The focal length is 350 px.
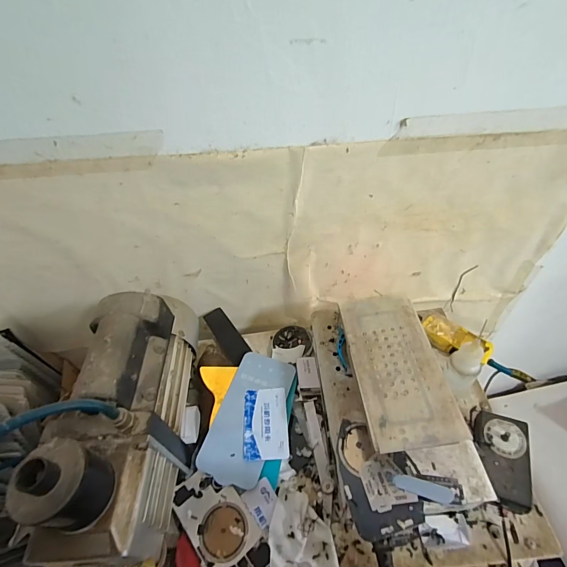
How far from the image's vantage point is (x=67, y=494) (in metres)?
0.249

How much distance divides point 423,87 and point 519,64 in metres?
0.100

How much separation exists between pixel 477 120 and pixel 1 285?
0.712m

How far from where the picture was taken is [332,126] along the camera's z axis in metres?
0.397

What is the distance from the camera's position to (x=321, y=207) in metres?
0.473

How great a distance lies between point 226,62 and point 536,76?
12.97 inches

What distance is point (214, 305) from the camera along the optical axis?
0.595 metres

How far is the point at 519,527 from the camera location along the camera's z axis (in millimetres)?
353

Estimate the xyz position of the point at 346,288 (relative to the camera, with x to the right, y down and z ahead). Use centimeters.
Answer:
(10.5, 0.8, 58.1)

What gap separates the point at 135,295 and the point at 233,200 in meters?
0.169

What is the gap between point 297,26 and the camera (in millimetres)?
329

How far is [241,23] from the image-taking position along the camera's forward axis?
0.326m

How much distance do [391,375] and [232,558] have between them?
0.254 meters

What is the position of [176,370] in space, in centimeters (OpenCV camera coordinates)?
(-12.7, 10.3, 41.2)

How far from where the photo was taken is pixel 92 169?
0.419 metres

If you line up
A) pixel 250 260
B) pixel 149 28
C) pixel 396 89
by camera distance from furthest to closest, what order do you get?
1. pixel 250 260
2. pixel 396 89
3. pixel 149 28

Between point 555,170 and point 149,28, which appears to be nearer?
point 149,28

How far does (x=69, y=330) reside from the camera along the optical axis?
61.0cm

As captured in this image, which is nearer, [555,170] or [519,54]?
[519,54]

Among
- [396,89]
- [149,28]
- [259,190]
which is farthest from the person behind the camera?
[259,190]

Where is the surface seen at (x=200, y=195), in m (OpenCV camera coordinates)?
(-0.106, -0.112, 0.444)

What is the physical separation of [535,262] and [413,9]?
17.41 inches

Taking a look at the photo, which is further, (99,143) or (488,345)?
(488,345)
